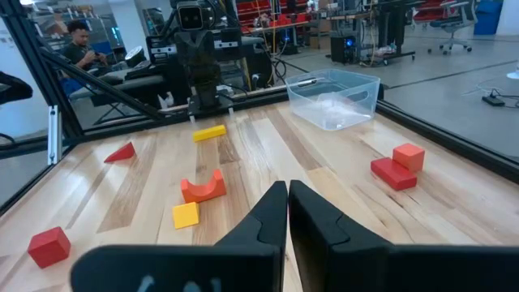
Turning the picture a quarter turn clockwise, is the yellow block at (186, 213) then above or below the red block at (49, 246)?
Below.

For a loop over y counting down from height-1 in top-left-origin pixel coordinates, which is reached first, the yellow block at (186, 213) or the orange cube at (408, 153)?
The yellow block.

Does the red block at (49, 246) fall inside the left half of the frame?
Yes.

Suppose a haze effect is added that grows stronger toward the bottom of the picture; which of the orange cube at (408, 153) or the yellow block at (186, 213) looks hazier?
The yellow block.

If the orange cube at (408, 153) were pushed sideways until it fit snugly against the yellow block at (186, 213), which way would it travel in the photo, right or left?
Left.

